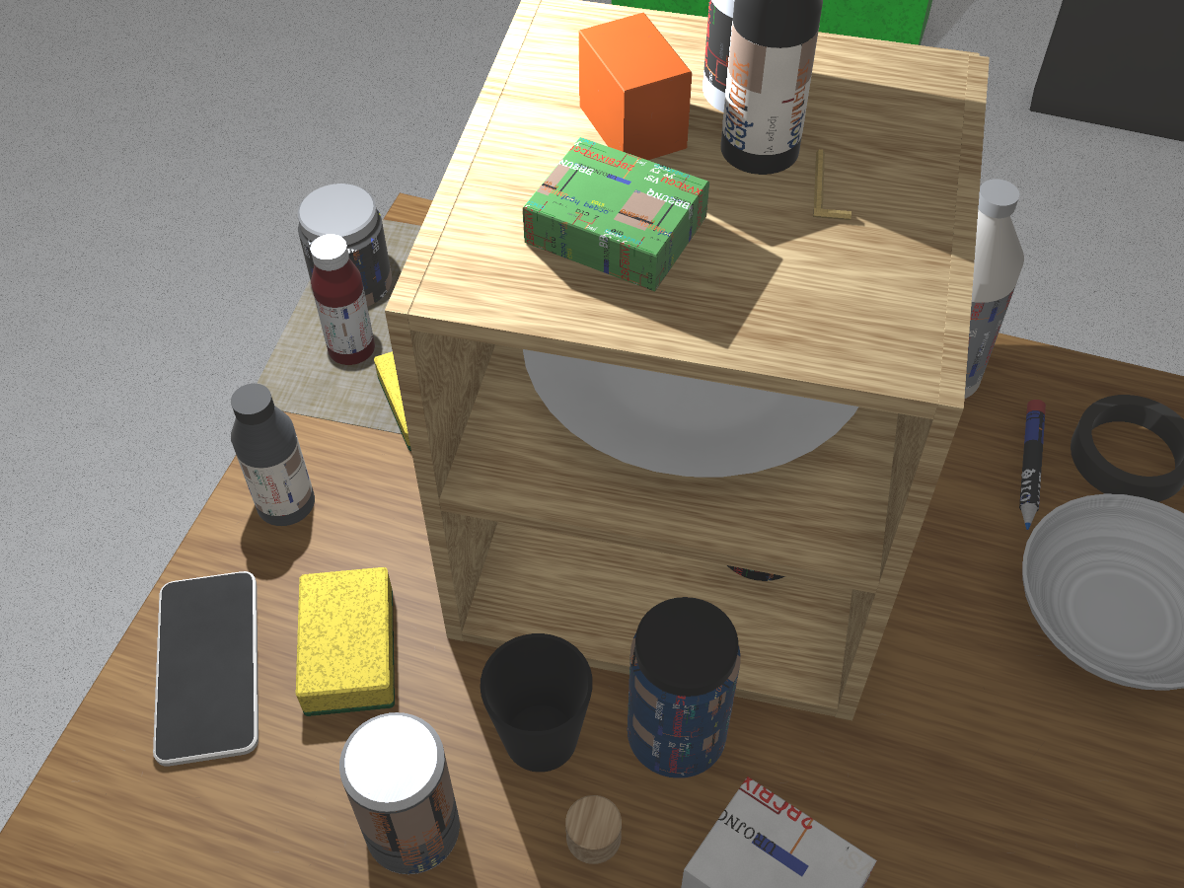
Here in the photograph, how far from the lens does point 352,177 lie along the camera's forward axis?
2287mm

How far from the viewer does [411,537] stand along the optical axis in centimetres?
106.4

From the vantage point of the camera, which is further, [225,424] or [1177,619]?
[225,424]

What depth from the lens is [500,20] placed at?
256.1 centimetres

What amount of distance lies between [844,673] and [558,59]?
47.7 centimetres

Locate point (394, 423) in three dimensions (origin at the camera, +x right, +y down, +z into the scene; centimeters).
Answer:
(-17.2, -1.8, 113.4)

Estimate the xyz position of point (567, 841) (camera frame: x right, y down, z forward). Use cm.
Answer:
(-1.7, 27.4, 90.0)

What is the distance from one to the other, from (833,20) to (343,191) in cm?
152.1

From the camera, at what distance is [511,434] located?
886 millimetres

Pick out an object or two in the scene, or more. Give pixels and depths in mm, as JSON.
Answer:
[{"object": "can", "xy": [401, 791], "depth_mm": 806}, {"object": "cup", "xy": [537, 699], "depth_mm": 963}]

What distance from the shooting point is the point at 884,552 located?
0.815 m

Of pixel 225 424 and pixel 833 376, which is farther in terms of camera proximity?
pixel 225 424

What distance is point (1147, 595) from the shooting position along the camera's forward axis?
1.024 meters

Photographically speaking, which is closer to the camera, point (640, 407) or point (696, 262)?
point (696, 262)

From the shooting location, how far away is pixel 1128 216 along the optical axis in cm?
221.9

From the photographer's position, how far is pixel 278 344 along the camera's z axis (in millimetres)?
1190

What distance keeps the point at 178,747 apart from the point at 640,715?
341mm

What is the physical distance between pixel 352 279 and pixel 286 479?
0.618ft
